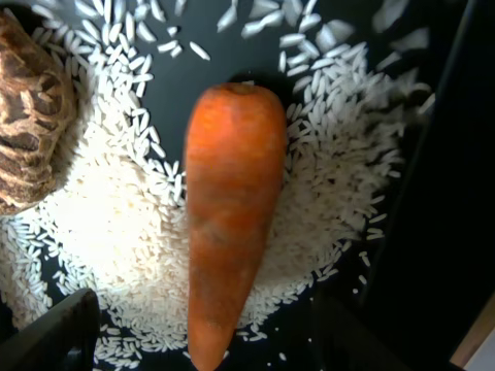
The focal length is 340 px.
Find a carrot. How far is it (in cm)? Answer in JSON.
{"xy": [229, 206], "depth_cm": 9.7}
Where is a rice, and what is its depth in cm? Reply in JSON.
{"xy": [122, 227], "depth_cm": 13.6}
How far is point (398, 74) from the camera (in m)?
0.10
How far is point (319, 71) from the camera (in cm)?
10.3
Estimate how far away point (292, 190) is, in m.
0.12
